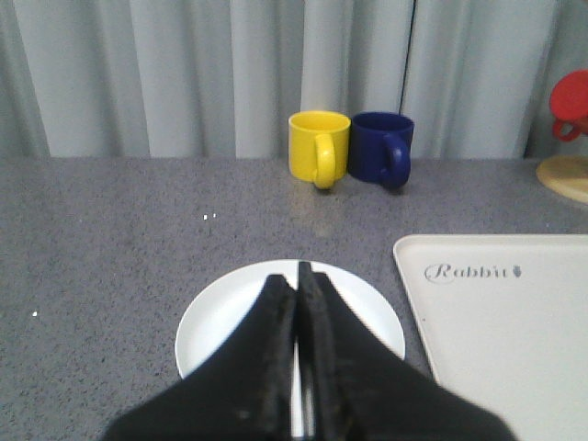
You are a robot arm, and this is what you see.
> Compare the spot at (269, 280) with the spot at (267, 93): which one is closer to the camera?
Of the spot at (269, 280) and the spot at (267, 93), the shallower in depth is the spot at (269, 280).
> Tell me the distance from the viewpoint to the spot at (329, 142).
Along the camera's viewing axis, the spot at (329, 142) is 602 millimetres out.
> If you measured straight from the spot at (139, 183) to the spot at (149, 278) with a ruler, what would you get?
The spot at (149, 278) lies at a distance from the spot at (139, 183) of about 226 millimetres.
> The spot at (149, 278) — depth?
The spot at (149, 278) is at a depth of 462 millimetres.
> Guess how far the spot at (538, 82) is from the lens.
From the lens, the spot at (538, 82) is about 666 millimetres away.
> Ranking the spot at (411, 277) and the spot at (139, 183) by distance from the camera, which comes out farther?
Of the spot at (411, 277) and the spot at (139, 183), the one farther from the camera is the spot at (139, 183).
